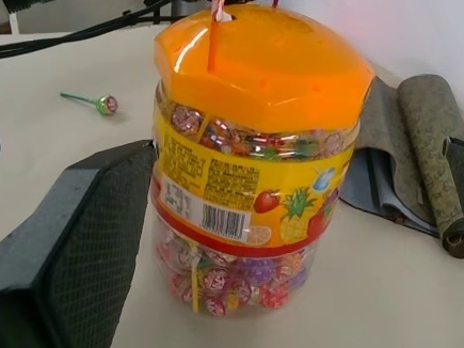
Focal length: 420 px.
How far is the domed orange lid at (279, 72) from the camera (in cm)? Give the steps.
Real size ≈ 13.1 cm
Endpoints: (161, 33), (362, 100)
Size in the image = √((362 - 161)² + (100 - 33)²) = 212 px
Distance from the camera = focal length × real size / size in the image = 420 × 13.1 / 212 = 26.0 cm
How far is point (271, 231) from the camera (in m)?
0.27
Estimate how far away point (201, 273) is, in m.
0.29
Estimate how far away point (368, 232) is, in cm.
42.2
